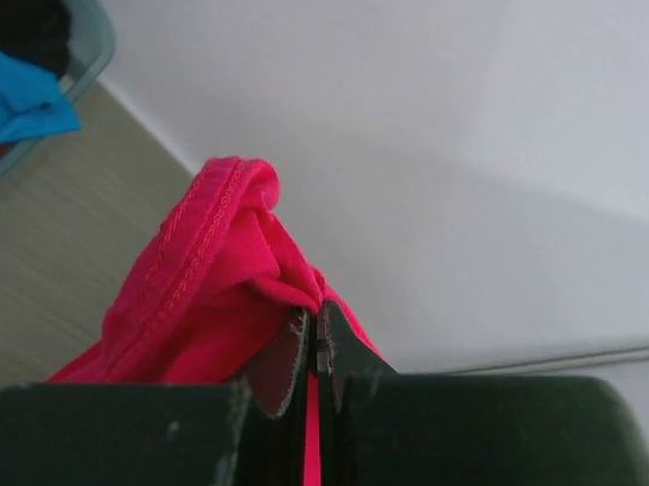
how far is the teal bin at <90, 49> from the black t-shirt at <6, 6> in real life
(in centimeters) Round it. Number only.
12
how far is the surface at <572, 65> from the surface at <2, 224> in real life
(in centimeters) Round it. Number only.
68
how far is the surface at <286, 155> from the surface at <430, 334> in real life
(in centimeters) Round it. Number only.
52
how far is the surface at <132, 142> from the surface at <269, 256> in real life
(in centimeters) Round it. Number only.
62
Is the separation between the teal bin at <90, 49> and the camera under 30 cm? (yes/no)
No
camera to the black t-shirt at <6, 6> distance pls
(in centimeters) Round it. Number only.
49
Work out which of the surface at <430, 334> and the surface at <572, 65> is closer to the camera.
surface at <572, 65>
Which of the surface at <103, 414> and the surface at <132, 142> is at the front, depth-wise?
surface at <103, 414>
